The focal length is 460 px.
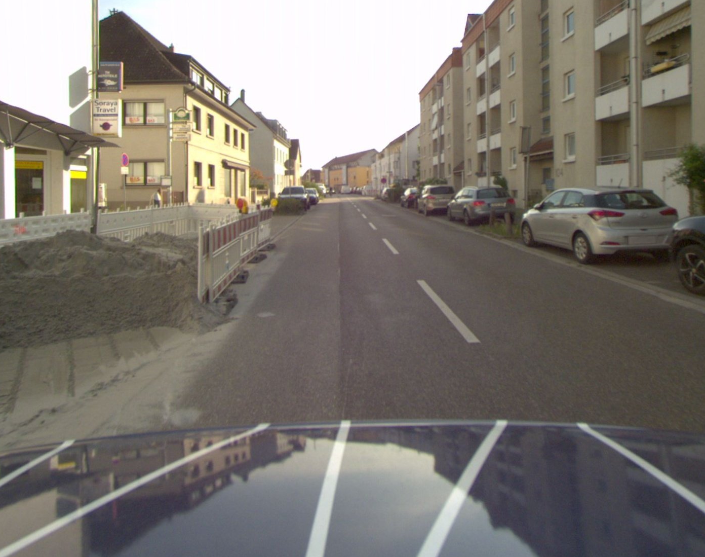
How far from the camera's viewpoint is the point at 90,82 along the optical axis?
13472mm

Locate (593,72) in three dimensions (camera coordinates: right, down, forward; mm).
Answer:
(9682, -8220, 17399)

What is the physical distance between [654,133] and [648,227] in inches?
369

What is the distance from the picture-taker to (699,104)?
12.5m

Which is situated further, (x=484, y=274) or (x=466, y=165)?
(x=466, y=165)

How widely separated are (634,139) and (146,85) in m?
22.1

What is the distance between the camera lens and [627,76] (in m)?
17.3

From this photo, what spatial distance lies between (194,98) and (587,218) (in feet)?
73.6

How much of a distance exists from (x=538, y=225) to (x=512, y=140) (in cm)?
1789

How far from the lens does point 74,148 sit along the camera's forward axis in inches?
489

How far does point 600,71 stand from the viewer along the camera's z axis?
1733 centimetres

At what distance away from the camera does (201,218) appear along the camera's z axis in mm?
11970

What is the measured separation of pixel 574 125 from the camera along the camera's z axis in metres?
19.3

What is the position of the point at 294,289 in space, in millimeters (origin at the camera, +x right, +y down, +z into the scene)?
(-985, 141, 7894)

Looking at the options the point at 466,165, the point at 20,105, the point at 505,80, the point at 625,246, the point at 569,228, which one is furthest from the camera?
the point at 466,165

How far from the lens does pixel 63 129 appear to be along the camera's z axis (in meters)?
11.2

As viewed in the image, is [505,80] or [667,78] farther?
[505,80]

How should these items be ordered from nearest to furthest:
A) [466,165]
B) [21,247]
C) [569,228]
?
[21,247] < [569,228] < [466,165]

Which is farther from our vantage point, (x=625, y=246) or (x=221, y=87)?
(x=221, y=87)

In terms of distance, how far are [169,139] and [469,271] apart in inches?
664

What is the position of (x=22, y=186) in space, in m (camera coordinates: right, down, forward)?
(-10.02, -2.78, 13.58)

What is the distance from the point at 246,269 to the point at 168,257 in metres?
2.74

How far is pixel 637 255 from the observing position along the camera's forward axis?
8.20 meters
